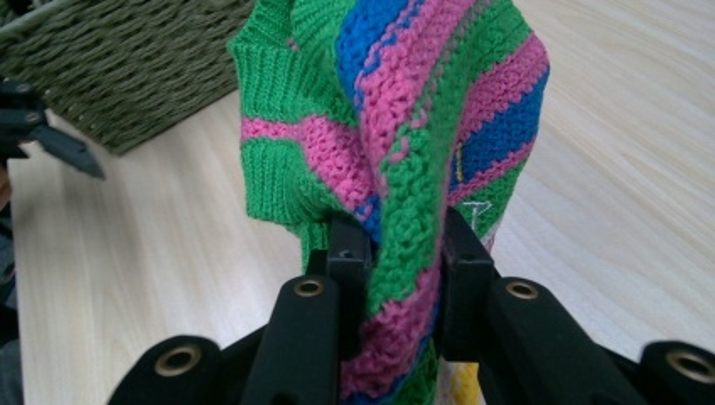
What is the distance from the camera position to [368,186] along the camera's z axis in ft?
0.276

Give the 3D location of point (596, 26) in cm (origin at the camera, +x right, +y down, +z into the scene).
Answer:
(18.8, -13.8, 28.6)

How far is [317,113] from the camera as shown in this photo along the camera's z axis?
95mm

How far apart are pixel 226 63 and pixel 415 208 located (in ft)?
1.007

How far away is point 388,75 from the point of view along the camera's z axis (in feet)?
0.235

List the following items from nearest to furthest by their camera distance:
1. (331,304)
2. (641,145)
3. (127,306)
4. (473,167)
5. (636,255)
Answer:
(331,304) → (473,167) → (636,255) → (641,145) → (127,306)

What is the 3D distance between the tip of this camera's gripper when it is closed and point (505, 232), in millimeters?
144

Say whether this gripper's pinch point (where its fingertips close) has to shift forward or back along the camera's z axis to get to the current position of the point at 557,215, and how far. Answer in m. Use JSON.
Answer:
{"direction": "forward", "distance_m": 0.114}

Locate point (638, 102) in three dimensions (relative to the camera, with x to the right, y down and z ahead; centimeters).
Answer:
(19.2, -6.8, 24.8)

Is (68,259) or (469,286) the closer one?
(469,286)

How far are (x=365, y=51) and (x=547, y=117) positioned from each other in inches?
9.01

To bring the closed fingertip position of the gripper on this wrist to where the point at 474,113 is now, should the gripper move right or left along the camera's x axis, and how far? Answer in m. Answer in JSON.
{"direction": "right", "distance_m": 0.022}

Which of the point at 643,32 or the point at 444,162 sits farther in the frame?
the point at 643,32

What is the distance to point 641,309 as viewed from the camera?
19.4 centimetres

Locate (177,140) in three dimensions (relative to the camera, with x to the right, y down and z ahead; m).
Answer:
(-0.163, -0.056, 0.331)

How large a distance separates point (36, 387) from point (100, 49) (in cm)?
24.2

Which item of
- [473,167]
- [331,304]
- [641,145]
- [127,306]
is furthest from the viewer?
[127,306]

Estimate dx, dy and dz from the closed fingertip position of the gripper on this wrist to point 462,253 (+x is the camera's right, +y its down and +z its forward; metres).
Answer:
(0.012, 0.004, -0.039)

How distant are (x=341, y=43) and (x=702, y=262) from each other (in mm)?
234

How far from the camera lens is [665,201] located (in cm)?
21.5

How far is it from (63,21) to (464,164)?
0.955 ft

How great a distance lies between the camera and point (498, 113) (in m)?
0.097

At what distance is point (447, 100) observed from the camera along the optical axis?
0.257 feet

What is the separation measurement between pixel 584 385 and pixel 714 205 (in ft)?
0.786

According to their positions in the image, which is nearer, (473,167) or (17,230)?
(473,167)

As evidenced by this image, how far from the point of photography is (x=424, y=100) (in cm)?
7.2

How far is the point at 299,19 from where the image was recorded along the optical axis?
90 millimetres
